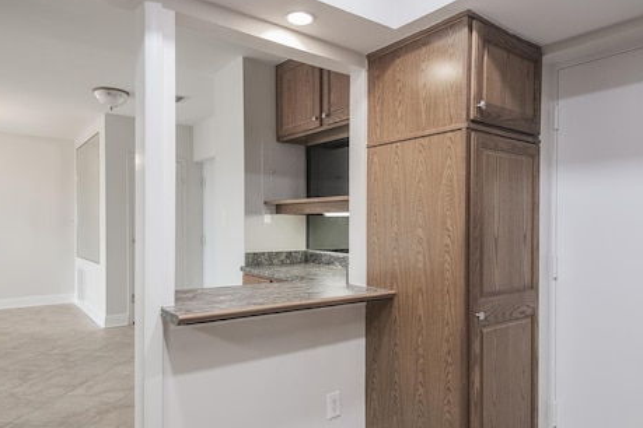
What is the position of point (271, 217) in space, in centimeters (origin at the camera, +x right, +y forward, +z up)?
(-39, 353, -3)

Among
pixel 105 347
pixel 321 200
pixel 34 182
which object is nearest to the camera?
pixel 321 200

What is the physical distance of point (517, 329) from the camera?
2.12 m

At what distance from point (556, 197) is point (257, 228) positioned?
210 cm

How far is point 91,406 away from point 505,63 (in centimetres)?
330

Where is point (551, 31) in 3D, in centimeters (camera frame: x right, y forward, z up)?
(107, 207, 84)

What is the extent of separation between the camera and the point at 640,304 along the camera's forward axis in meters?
1.96

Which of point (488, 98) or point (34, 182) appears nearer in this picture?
point (488, 98)

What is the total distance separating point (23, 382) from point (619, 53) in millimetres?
4500

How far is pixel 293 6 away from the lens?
192 cm

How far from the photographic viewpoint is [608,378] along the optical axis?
6.75 ft

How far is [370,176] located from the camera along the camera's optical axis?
2390mm

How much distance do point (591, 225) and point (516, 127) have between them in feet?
2.03

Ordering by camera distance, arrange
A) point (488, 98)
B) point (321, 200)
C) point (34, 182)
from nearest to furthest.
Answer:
1. point (488, 98)
2. point (321, 200)
3. point (34, 182)

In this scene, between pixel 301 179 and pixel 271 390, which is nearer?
pixel 271 390

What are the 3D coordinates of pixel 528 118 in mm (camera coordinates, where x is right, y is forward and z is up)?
(1018, 2171, 468)

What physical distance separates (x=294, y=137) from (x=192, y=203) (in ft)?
8.88

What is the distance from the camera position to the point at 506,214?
2068mm

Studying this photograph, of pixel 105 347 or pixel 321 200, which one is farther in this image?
pixel 105 347

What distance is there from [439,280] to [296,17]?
133cm

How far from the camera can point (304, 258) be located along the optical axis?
147 inches

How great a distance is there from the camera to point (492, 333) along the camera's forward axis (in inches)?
78.6

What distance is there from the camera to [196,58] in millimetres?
3385
